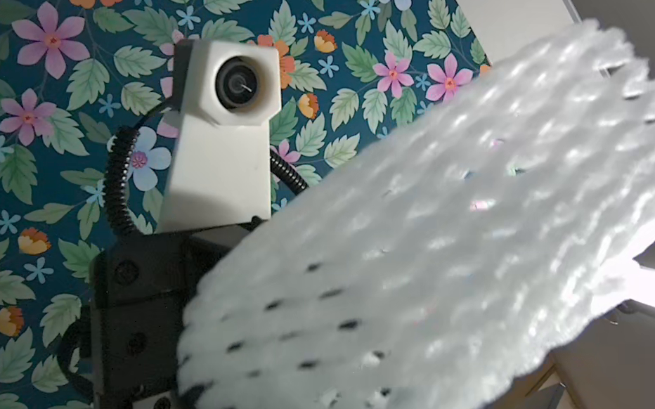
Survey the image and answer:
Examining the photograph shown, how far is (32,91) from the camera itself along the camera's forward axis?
66.9 centimetres

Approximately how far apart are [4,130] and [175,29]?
0.837 ft

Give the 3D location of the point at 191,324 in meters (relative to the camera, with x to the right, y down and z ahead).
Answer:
(-0.027, 0.022, 0.102)

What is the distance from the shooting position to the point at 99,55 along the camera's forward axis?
2.234 feet

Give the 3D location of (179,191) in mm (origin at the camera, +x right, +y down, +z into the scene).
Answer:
(-57, -6, 192)

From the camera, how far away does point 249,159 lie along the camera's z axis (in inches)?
8.04

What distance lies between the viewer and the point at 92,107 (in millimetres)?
689

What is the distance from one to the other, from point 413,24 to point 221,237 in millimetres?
709

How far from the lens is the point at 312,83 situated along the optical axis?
759 millimetres

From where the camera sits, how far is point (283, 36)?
2.418 feet

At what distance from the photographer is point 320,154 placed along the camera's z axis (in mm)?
779

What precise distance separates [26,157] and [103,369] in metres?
0.615

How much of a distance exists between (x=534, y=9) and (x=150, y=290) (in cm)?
93.6

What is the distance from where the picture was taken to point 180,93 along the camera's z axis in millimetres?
197

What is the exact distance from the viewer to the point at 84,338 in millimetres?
190

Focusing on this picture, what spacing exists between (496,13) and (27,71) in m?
0.778

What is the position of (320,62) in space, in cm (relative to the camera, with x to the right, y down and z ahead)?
(-1.1, -22.0, 75.7)
